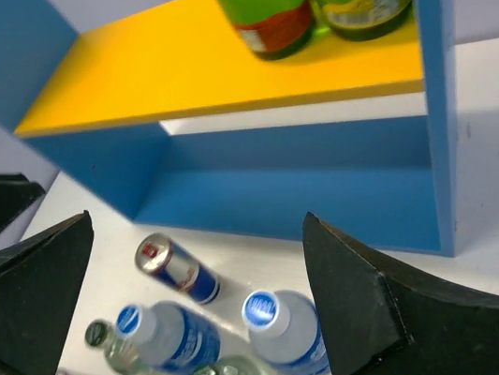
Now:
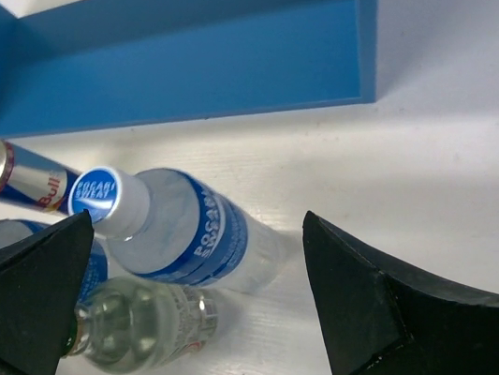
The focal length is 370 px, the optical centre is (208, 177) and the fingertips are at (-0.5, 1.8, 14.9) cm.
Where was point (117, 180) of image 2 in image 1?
[276, 302]
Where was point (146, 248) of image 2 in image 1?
[281, 348]
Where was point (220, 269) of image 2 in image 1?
[321, 371]
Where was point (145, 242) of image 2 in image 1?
[281, 343]
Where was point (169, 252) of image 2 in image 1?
[294, 353]
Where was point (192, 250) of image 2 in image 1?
[309, 354]
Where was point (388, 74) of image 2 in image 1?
[466, 236]
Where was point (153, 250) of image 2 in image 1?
[284, 350]
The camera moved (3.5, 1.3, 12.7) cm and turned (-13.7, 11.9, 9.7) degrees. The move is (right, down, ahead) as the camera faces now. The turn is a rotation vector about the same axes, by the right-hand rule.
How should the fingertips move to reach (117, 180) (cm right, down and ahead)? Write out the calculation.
Match in image 1: (276, 302)
Lens distortion: small
Without the rotation = (276, 302) rotated by (13.7, -11.9, -9.7) degrees = (209, 202)
Parallax in x = 209 - 117 = 92 px
Pixels from centre = 209 - 208 = 1 px
Depth = (focal length * move right - pixels from centre * move ahead) / parallax = (370 * 3.5 - 1 * 12.7) / 92 = (1295 - 12.7) / 92 = 1282.3 / 92 = 13.9 cm
Right of the camera = (x - centre x) * depth / focal length = (117 - 208) * 13.9 / 370 = -3.4 cm
Down from the camera = (y - centre y) * depth / focal length = (180 - 177) * 13.9 / 370 = 0.1 cm
Offset = (right, down, depth) - fingertips = (-3.4, 0.1, 13.9) - (-0.5, 1.8, 14.9) = (-2.9, -1.7, -1.0) cm
Between the fingers? no
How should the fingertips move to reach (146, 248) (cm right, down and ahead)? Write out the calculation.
Match in image 1: (281, 348)
Lens distortion: small
Without the rotation = (281, 348) rotated by (13.7, -11.9, -9.7) degrees = (219, 240)
Parallax in x = 219 - 146 = 73 px
Pixels from centre = 219 - 208 = 11 px
Depth = (focal length * move right - pixels from centre * move ahead) / parallax = (370 * 3.5 - 11 * 12.7) / 73 = (1295 - 139.7) / 73 = 1155.3 / 73 = 15.8 cm
Right of the camera = (x - centre x) * depth / focal length = (146 - 208) * 15.8 / 370 = -2.6 cm
Down from the camera = (y - centre y) * depth / focal length = (248 - 177) * 15.8 / 370 = 3.0 cm
Offset = (right, down, depth) - fingertips = (-2.6, 3.0, 15.8) - (-0.5, 1.8, 14.9) = (-2.1, 1.2, 0.9) cm
Between the fingers? maybe
